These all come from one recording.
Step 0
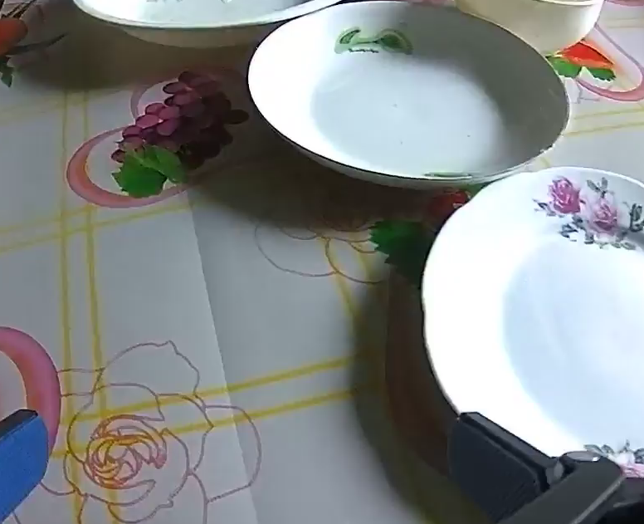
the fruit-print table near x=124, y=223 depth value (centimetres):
29
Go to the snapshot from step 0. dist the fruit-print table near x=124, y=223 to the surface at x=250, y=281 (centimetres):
7
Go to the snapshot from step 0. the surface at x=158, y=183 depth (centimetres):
31
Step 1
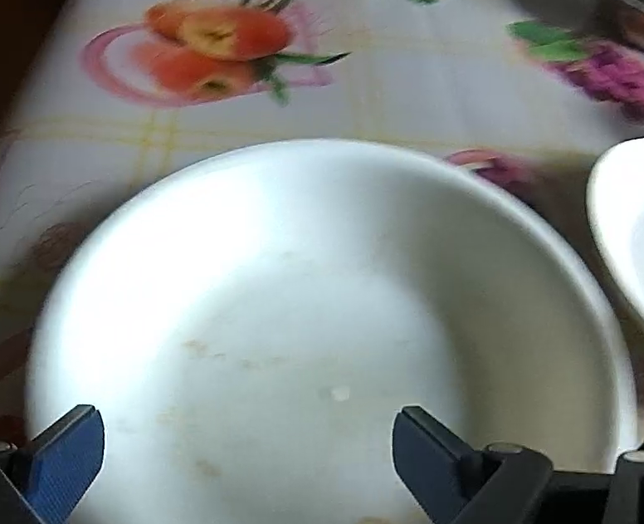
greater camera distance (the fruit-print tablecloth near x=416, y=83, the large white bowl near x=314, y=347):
fruit-print tablecloth
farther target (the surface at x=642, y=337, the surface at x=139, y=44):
surface at x=139, y=44
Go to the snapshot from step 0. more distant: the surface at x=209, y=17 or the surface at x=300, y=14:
surface at x=209, y=17
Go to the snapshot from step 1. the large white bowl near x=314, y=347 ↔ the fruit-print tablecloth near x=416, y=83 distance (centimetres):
21
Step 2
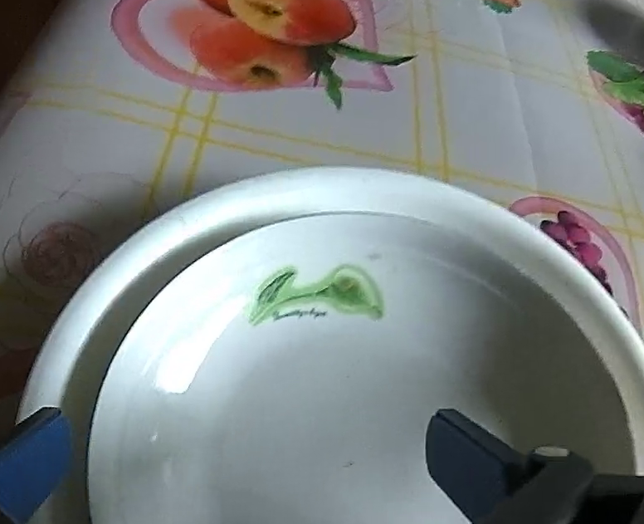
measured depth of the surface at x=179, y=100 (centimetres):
29
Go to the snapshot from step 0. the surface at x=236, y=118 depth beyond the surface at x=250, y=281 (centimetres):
8
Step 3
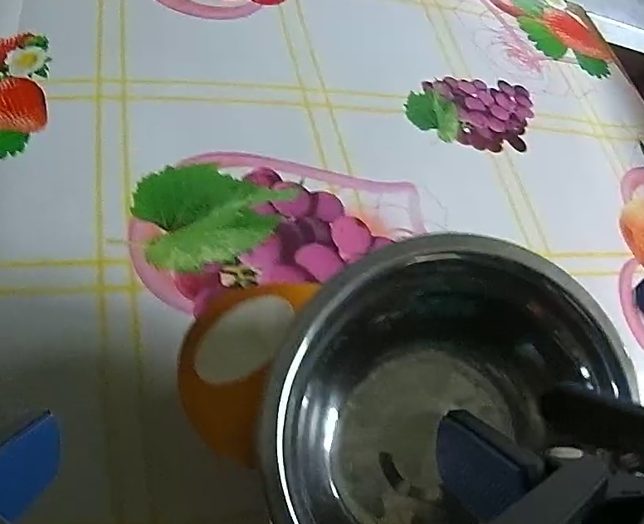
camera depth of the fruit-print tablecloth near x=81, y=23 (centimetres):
34
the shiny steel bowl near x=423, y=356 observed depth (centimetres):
21
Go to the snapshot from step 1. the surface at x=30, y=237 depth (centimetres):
28
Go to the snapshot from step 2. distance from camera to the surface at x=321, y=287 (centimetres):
23
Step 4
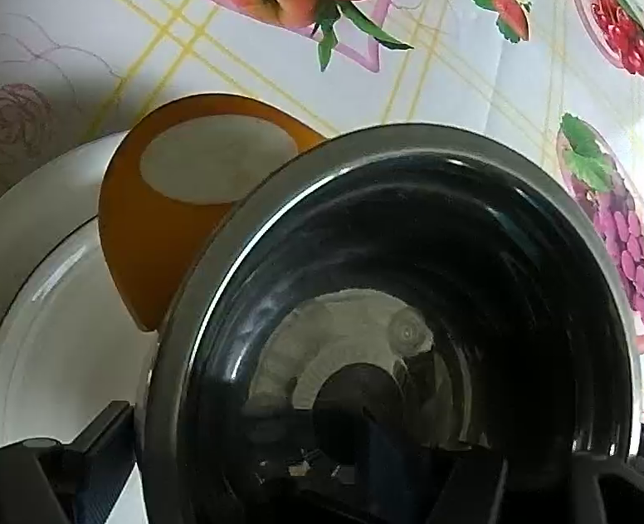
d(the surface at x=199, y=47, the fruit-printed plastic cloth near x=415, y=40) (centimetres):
15
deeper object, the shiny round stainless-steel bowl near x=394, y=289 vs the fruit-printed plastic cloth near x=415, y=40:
fruit-printed plastic cloth
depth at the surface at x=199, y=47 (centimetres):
27
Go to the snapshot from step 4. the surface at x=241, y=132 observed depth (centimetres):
15
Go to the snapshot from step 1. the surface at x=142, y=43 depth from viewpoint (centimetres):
39
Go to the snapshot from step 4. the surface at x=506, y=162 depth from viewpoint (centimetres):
14
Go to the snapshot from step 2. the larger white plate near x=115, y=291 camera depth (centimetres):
19
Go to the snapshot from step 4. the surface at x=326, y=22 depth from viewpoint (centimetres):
32
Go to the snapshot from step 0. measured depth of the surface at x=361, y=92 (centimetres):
35
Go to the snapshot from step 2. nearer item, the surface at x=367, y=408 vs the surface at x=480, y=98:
surface at x=367, y=408
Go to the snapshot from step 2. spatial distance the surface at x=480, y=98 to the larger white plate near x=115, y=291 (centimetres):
25
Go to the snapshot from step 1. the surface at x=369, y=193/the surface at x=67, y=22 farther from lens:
surface at x=67, y=22
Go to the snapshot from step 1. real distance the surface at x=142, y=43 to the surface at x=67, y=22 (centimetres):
7
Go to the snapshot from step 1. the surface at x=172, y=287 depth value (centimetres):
26
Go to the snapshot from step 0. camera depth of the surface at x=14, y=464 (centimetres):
11
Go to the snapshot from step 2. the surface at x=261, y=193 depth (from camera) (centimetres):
22
